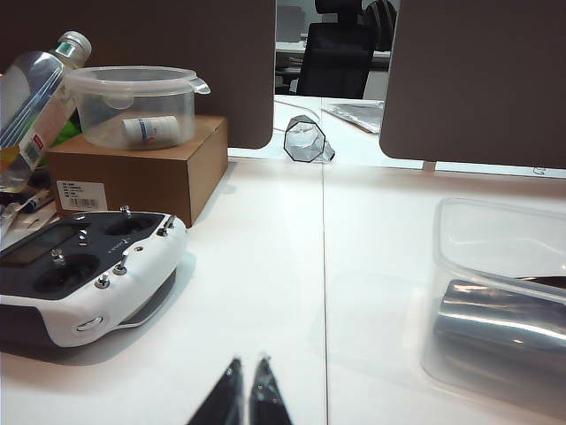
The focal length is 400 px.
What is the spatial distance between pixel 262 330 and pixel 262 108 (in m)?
0.447

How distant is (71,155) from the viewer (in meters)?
0.469

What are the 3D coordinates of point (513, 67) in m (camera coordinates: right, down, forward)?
(0.357, -0.233, 0.646)

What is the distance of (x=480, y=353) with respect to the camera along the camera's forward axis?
13.19 inches

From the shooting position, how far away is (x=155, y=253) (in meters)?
0.346

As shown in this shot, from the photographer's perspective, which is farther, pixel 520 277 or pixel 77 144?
pixel 77 144

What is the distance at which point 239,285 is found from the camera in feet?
1.332

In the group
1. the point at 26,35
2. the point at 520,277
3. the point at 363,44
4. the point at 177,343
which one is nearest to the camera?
the point at 177,343

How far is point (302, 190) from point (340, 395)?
38.2 cm

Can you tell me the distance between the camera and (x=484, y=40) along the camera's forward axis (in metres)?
0.633

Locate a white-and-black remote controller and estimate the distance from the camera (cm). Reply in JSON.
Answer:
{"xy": [85, 275], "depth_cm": 30.9}

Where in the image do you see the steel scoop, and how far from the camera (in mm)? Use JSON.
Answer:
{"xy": [495, 327], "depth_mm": 333}

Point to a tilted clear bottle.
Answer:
[40, 98]

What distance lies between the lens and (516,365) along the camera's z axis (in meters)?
0.324

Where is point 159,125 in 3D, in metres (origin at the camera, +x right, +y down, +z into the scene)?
(-0.158, -0.107, 0.487)

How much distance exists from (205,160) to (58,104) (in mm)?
185

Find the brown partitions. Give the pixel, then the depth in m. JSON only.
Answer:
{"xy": [473, 80], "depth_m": 0.661}

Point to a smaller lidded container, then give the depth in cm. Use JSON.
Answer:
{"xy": [138, 106], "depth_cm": 46.8}

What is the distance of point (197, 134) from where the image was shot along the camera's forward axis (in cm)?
56.4

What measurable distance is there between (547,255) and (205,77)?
0.561m

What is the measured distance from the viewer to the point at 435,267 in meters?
0.455

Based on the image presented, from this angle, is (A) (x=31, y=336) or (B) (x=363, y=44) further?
(B) (x=363, y=44)

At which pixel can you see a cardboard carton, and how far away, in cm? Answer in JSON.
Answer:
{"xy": [141, 173], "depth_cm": 47.3}
